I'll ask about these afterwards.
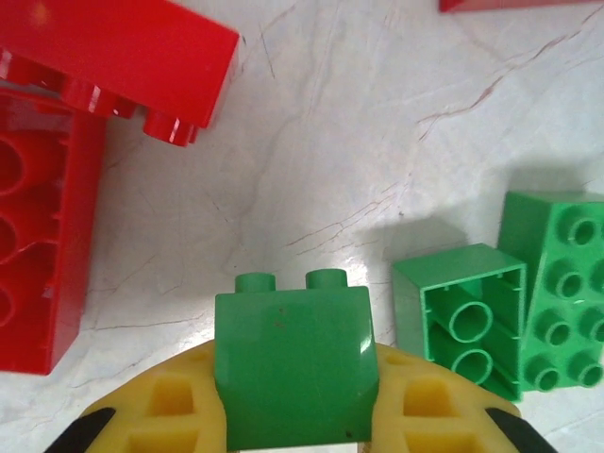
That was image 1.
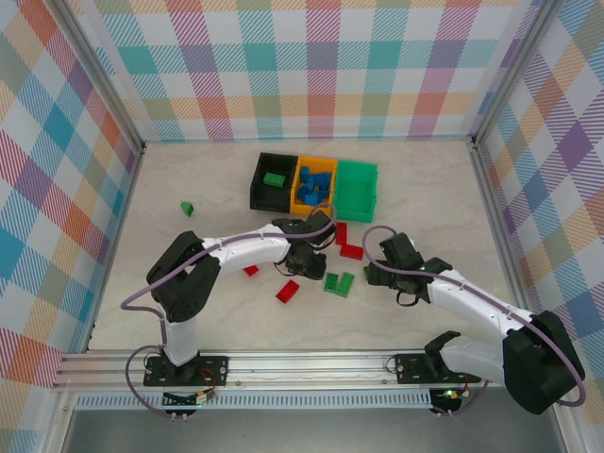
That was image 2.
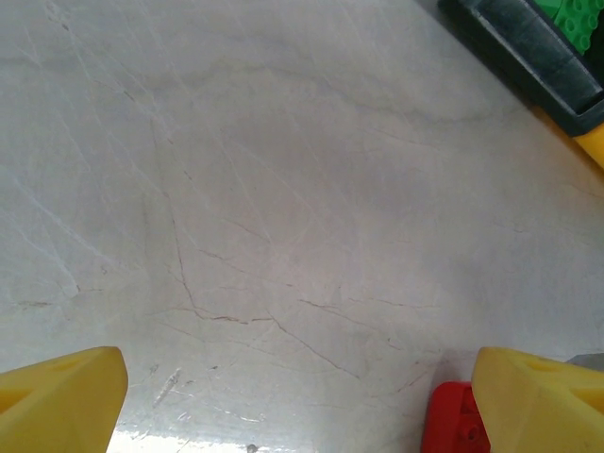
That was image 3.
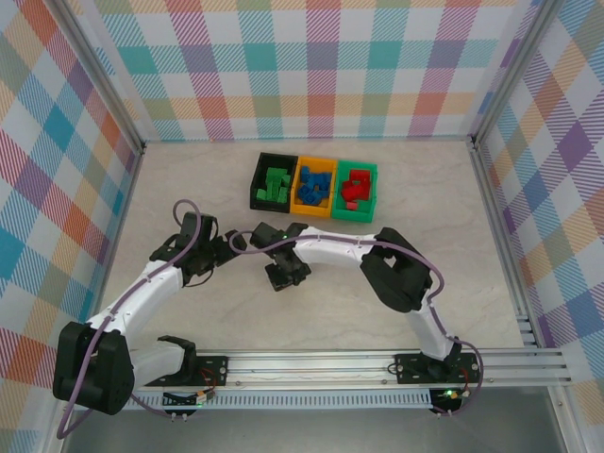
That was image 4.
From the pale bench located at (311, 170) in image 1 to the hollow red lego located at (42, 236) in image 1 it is seven centimetres.
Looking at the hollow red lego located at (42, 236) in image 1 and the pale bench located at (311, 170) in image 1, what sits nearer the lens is the hollow red lego.
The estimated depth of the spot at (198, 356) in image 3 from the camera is sixteen centimetres.
